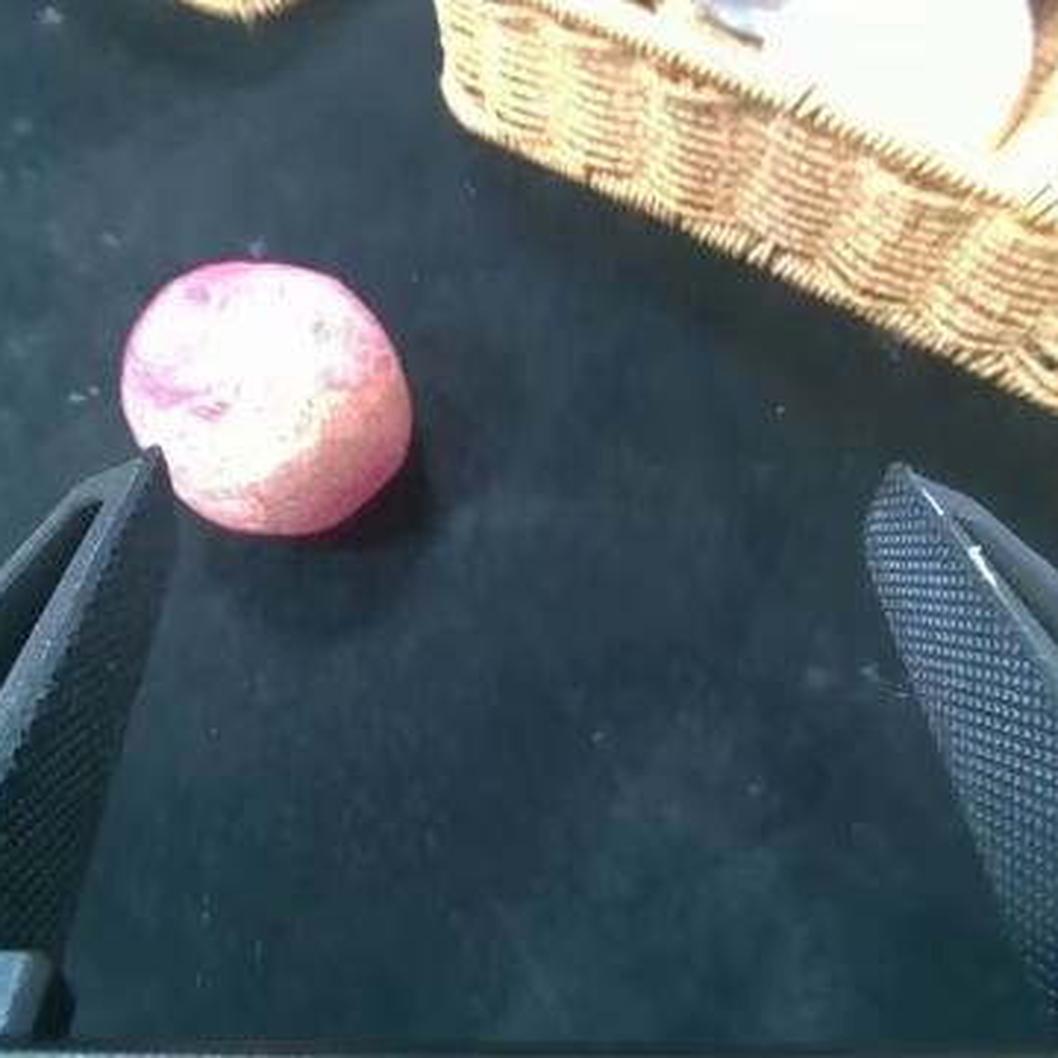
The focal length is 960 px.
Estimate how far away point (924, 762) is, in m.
0.224
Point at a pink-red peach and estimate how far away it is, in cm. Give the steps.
Location: (263, 398)
Edge pixels: (161, 290), (369, 498)
Size in pixels = √((369 − 161)² + (498 − 290)²) = 294 px
Real size ≈ 7.2 cm
Distance = focal length × real size / size in pixels = 960 × 7.2 / 294 = 23.5 cm
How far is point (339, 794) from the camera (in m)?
0.247
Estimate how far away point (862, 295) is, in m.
0.263
